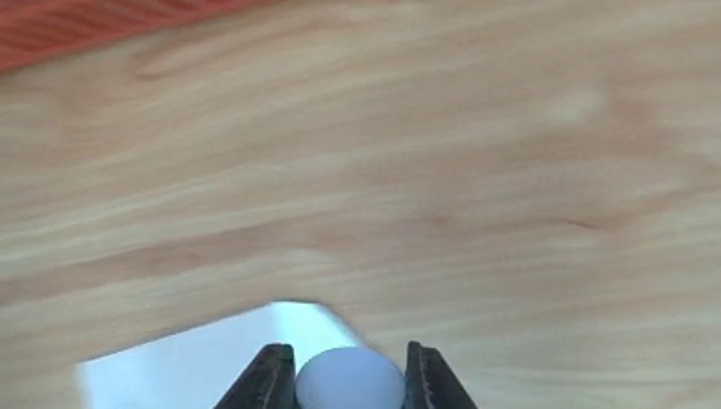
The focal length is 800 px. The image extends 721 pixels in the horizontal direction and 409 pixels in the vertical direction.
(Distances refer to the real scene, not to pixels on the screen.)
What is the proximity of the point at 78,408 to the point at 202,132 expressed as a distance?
14.5cm

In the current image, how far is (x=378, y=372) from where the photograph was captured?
138mm

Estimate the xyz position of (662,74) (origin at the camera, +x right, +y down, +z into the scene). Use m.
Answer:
(0.109, -0.046, 0.293)

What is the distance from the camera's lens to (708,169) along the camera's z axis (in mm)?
282

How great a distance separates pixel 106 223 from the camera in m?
0.38

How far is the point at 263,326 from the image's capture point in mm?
338

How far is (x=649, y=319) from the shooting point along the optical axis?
0.28 m

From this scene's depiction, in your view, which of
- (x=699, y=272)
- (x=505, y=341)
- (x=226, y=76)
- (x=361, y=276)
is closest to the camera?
(x=699, y=272)

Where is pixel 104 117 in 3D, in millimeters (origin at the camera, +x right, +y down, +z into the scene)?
(-125, -42, 389)

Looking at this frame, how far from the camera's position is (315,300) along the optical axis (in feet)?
1.09

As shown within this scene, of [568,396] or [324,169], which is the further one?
[324,169]

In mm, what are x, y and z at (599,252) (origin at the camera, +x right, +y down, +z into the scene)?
(88, 18, 292)

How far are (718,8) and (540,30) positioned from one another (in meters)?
0.06

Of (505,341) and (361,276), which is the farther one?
(361,276)

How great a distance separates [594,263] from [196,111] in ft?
0.62

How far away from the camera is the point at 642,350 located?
0.923ft

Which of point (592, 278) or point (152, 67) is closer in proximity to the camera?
point (592, 278)

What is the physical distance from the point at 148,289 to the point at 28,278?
75mm

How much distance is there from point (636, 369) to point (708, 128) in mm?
88

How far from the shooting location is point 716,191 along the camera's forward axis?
280 mm

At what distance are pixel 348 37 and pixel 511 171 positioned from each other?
92 millimetres

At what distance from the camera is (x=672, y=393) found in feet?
0.90

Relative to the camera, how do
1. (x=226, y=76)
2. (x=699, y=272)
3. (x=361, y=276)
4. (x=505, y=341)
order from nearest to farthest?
(x=699, y=272)
(x=505, y=341)
(x=361, y=276)
(x=226, y=76)
